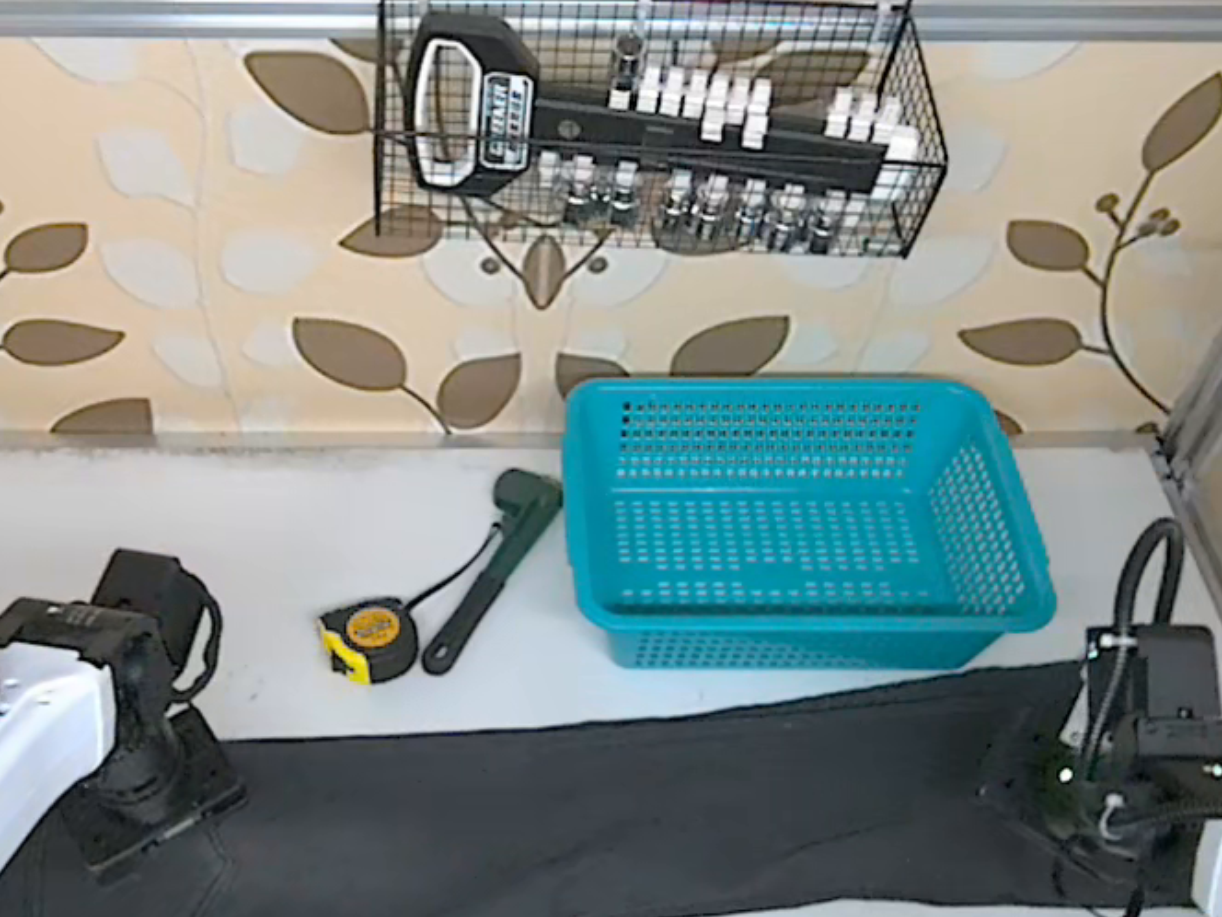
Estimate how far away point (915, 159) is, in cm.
84.3
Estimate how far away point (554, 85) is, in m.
0.861
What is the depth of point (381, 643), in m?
1.055
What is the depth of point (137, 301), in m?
1.145
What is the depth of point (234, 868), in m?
0.935
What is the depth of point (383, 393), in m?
1.233
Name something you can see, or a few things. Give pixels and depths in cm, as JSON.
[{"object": "yellow black tape measure", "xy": [368, 643], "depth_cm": 105.4}, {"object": "black socket set holder", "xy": [621, 146], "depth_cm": 87.2}, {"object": "dark green handled tool", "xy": [525, 499], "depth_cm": 116.9}, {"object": "rear black wire basket", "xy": [556, 87], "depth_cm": 85.8}]
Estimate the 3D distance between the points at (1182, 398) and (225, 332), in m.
0.859
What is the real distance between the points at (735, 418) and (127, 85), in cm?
54.9
